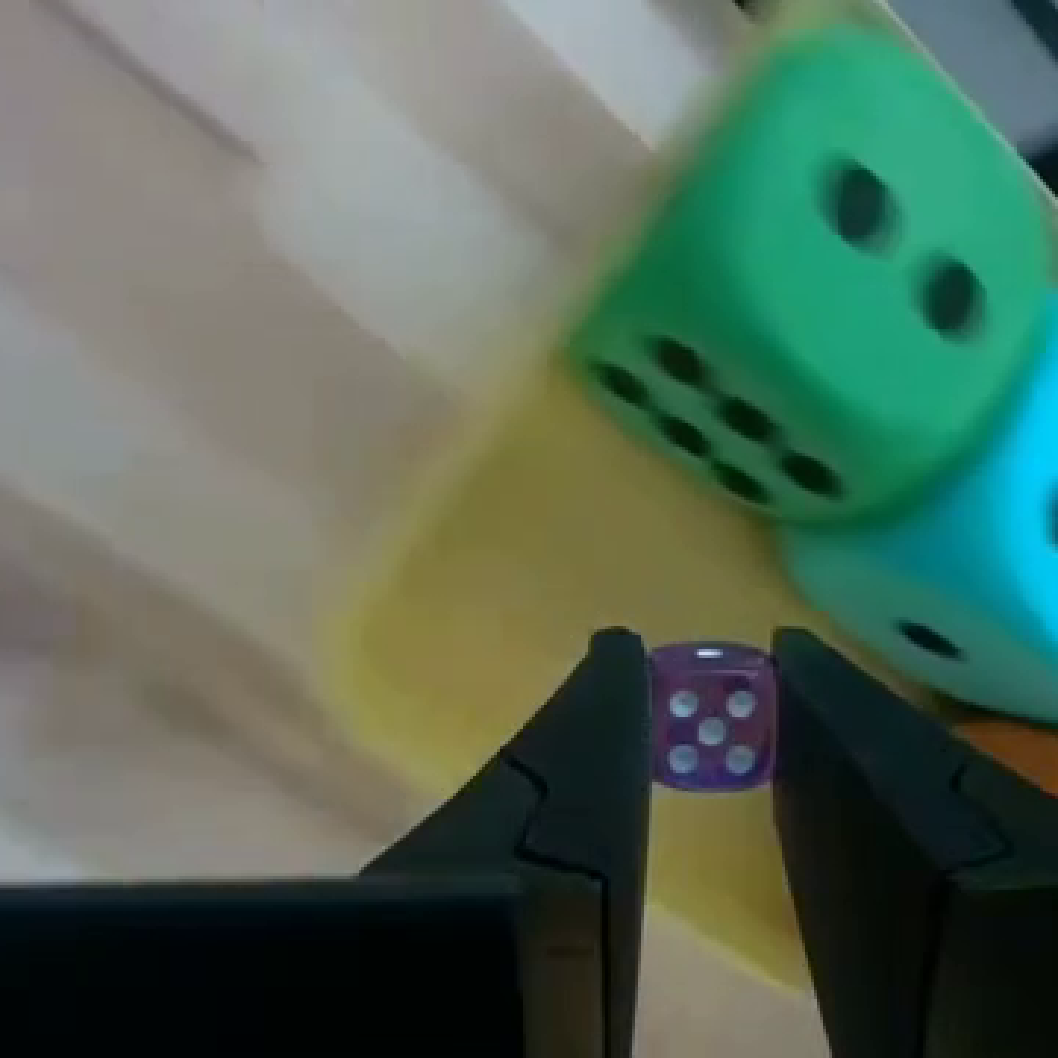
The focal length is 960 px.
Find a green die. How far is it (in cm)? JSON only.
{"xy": [806, 339], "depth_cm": 18.1}
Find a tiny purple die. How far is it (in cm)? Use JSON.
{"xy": [715, 686], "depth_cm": 10.4}
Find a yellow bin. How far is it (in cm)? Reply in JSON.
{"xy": [559, 542], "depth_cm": 24.6}
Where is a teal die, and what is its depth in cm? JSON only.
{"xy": [1035, 589], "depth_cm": 20.3}
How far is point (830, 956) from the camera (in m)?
0.08
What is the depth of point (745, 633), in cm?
26.5
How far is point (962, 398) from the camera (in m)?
0.20
